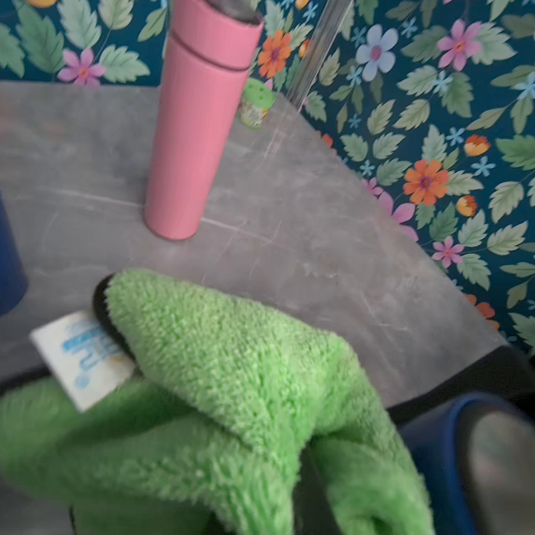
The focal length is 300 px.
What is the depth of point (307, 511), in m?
0.061
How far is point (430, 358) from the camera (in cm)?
44.1
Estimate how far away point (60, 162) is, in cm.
35.3
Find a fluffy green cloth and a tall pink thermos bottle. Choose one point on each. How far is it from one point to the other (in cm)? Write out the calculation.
Fluffy green cloth: pixel (251, 385), depth ≈ 6.9 cm
Tall pink thermos bottle: pixel (216, 30), depth ≈ 20.2 cm
Difference in the image plane ≈ 18.0 cm
Depth difference = 20.2 - 6.9 = 13.3 cm
Distance = √(difference in the image plane² + depth difference²) = √(18.0² + 13.3²) = 22.4 cm
